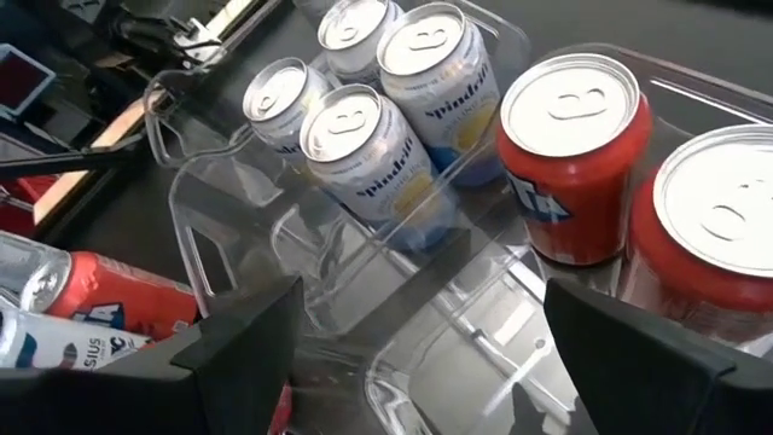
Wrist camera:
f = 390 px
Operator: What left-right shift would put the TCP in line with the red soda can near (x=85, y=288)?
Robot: I'd say 24.7 centimeters left.
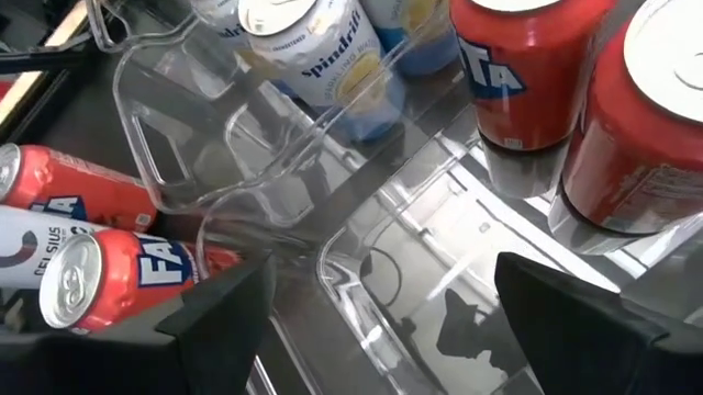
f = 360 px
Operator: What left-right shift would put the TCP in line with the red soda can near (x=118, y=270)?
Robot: I'd say 14.4 centimeters left.
